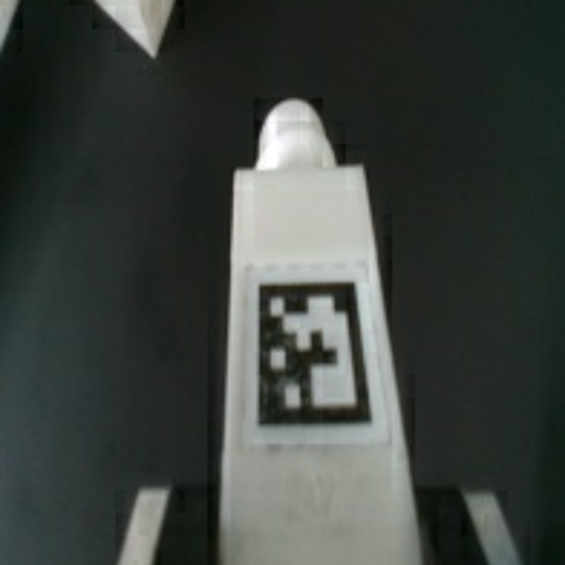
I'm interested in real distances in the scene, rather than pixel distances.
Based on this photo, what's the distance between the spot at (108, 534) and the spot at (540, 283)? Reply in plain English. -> They're about 6.6 inches apart.
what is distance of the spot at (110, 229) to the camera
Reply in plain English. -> About 6.6 inches from the camera.
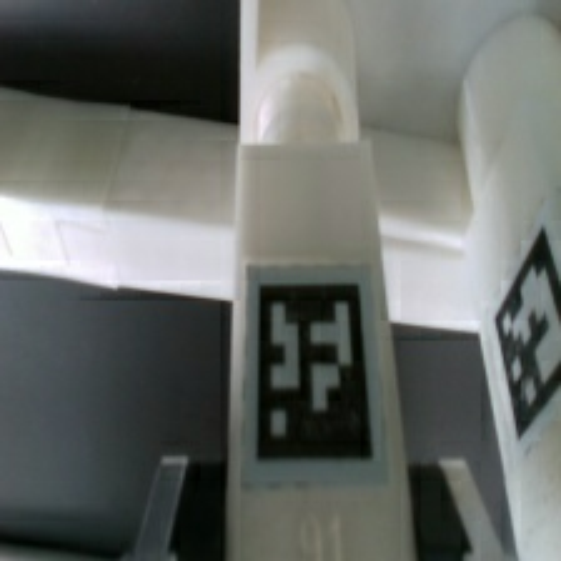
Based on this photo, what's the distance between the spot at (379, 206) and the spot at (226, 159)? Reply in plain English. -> They're about 2.0 inches apart.
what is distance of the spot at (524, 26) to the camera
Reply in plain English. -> About 4.5 inches from the camera.
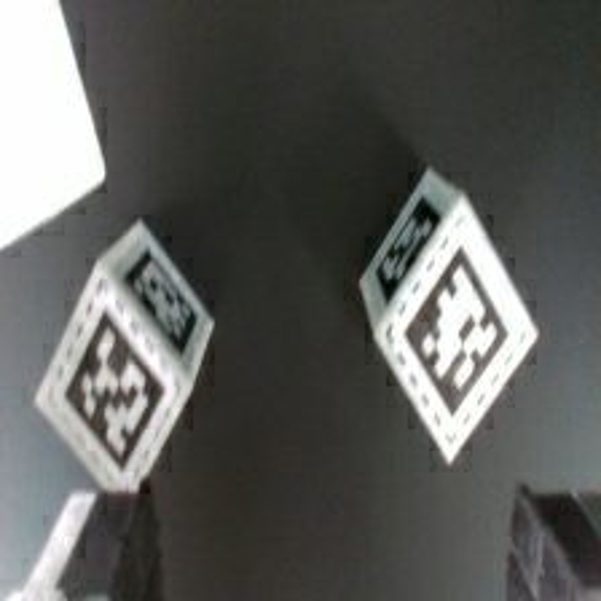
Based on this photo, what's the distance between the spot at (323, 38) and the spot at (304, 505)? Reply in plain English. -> They're about 3.5 inches apart.
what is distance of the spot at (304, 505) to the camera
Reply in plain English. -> About 6.0 inches from the camera.
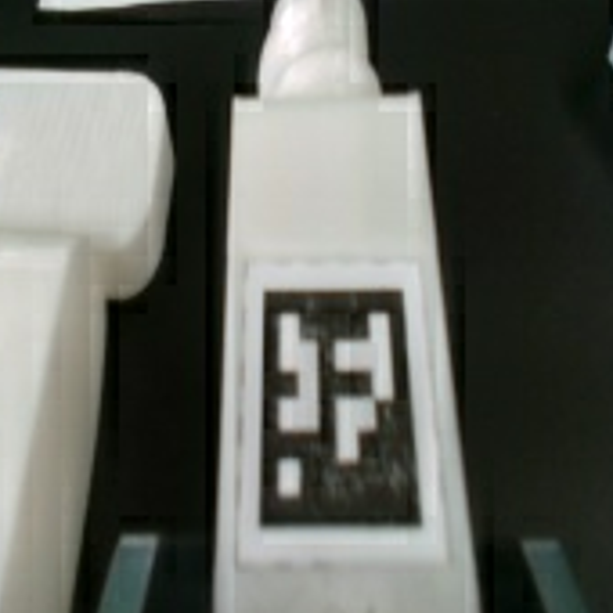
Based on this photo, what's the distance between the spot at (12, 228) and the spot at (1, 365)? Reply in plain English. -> They're about 1.2 inches apart.
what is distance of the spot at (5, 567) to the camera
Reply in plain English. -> About 4.0 inches from the camera.
